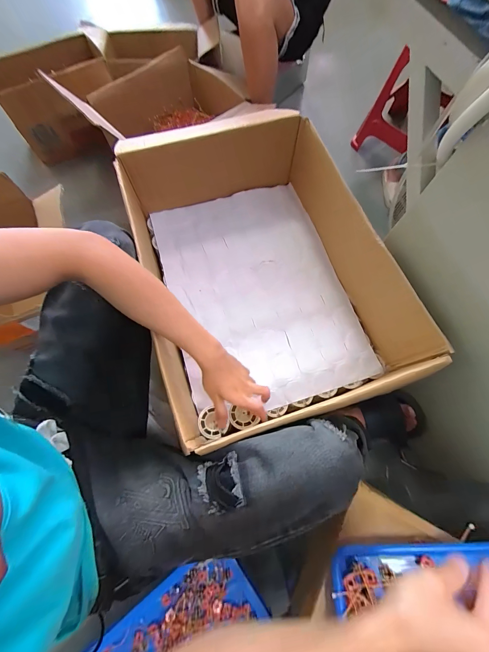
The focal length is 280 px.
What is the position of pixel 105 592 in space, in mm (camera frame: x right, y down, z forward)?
(-201, 384, 435)

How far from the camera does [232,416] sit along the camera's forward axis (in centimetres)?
52.1

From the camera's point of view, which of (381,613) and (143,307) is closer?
(381,613)

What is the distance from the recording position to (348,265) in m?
0.765

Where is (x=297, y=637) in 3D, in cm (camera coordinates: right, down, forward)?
(5.4, 31.2, 30.0)

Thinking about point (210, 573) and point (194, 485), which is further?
point (210, 573)

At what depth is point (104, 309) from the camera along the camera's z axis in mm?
457

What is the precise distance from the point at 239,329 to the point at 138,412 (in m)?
0.262

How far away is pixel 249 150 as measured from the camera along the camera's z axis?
2.057 feet

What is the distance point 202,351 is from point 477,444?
1.815ft

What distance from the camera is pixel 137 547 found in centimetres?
38.1

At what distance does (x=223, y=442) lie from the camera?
389 millimetres

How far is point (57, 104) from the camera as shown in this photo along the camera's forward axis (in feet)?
3.195

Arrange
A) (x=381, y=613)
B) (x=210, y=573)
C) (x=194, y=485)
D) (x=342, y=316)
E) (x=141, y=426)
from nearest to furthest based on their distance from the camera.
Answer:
(x=381, y=613) → (x=194, y=485) → (x=141, y=426) → (x=342, y=316) → (x=210, y=573)

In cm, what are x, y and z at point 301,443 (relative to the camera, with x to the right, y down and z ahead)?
(7.1, 14.4, 35.4)

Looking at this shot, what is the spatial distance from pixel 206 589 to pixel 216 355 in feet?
1.993

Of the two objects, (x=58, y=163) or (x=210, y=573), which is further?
(x=58, y=163)

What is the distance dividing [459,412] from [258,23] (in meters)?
1.181

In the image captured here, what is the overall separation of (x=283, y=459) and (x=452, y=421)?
1.492ft

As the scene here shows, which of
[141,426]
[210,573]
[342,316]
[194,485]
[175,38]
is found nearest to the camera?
[194,485]

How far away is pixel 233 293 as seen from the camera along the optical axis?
65.3 cm

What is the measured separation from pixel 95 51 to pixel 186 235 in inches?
37.08

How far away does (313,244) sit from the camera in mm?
717
